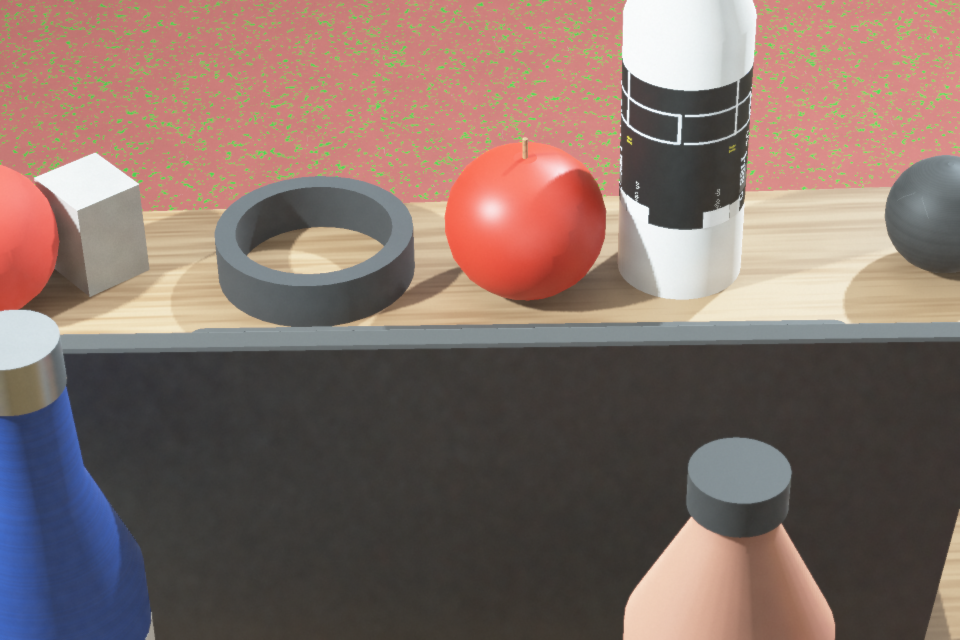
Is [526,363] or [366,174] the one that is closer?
[526,363]

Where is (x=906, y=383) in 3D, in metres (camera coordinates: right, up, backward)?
(0.141, -0.021, -0.733)

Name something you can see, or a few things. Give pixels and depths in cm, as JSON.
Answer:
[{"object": "ball", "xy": [927, 214], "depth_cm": 104.4}]

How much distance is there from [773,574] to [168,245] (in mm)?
527

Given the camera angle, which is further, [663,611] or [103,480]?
[103,480]

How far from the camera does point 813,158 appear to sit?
2523 millimetres

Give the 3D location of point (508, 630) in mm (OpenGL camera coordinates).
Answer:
(11, -119, -853)

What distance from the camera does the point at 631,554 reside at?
81.2 centimetres

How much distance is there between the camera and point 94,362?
72.2cm

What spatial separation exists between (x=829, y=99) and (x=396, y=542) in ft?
6.259

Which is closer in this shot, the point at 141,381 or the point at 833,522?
the point at 141,381

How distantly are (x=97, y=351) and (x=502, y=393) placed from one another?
0.133m

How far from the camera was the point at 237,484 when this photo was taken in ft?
2.546

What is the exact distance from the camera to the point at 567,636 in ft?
2.811

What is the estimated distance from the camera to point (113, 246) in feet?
3.509

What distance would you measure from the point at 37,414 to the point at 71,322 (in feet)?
1.331

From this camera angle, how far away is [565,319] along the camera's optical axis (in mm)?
1053

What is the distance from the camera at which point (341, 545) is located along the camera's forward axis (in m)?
0.807
